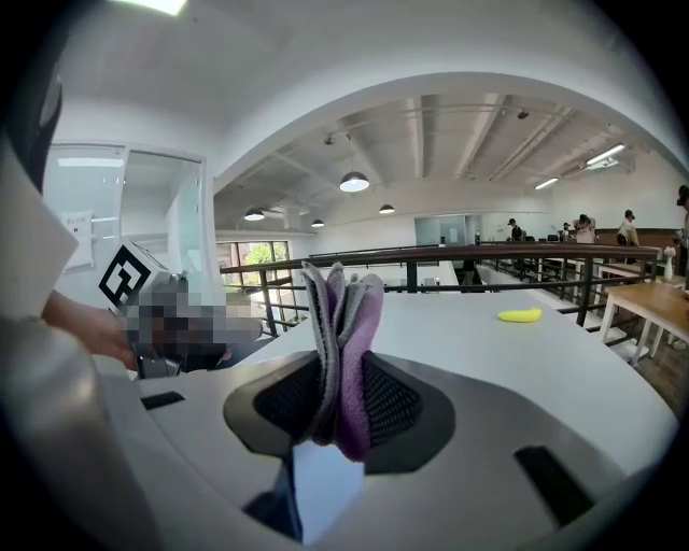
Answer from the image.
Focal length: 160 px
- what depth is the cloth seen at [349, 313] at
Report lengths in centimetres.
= 10.3
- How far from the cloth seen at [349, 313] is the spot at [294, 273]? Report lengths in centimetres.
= 778.8
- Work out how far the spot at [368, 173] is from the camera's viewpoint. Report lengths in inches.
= 196.5
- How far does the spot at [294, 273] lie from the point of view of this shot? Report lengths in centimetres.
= 751.8
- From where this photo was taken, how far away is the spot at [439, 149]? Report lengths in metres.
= 3.639
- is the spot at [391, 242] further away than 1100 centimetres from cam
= no
